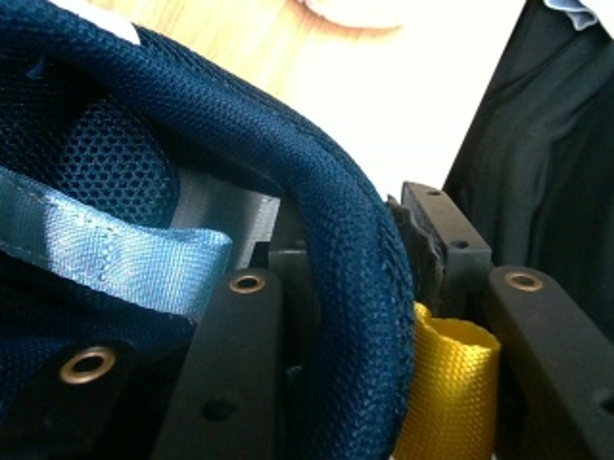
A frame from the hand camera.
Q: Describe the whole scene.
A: A close-up shows a padded navy fabric item with mesh lining, a light blue strap inside and a yellow webbing loop on the outside. Dark gripper fingers with brass-coloured rings are on either side of its padded edge. Behind it are a bright, light wood surface and some black fabric.
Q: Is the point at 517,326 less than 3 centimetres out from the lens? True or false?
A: False.
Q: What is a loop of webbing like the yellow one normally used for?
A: Pulling or holding something
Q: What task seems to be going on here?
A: The gripper seems to be grasping a padded navy fabric item by its edge.
